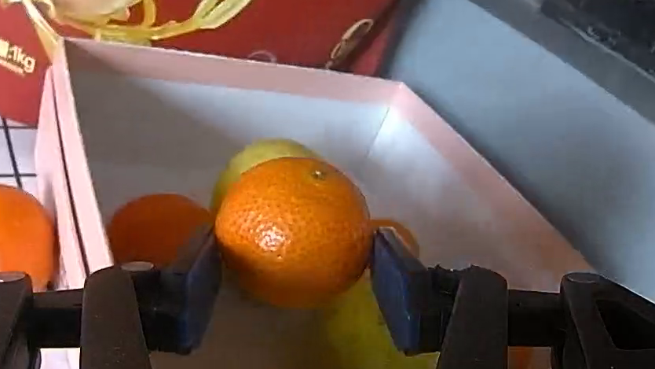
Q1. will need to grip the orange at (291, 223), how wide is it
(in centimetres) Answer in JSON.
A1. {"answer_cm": 3.6}

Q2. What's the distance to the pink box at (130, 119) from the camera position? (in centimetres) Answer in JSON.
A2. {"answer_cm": 26.9}

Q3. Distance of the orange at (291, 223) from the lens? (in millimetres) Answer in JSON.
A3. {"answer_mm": 129}

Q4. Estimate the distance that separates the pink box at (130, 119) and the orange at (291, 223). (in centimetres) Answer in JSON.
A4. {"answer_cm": 15.9}

